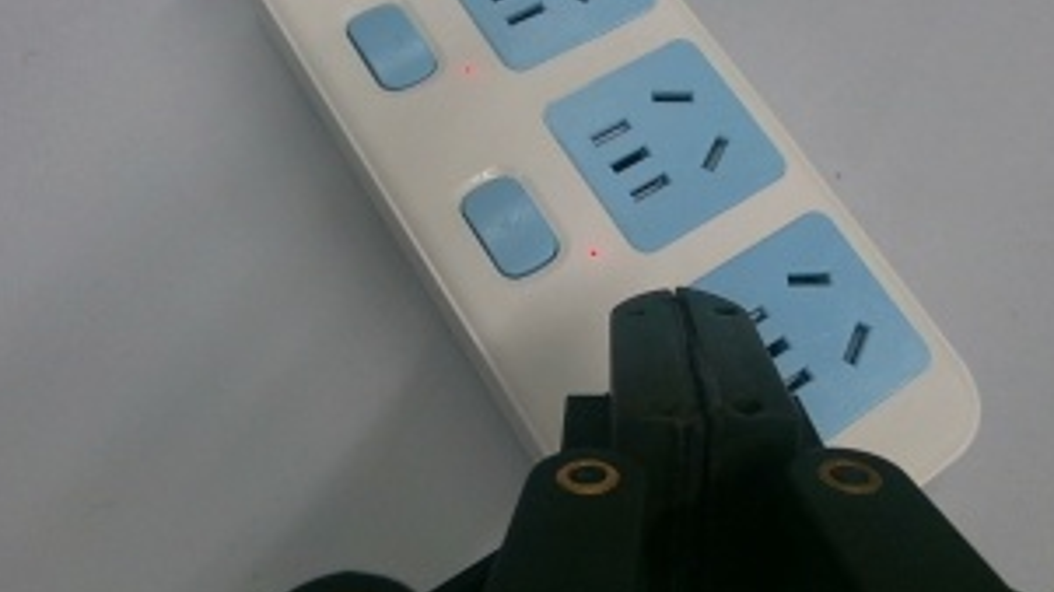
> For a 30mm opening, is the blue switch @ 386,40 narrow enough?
yes
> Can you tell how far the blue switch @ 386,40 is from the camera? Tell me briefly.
I'd estimate 139mm.
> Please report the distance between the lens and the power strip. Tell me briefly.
I'd say 135mm.
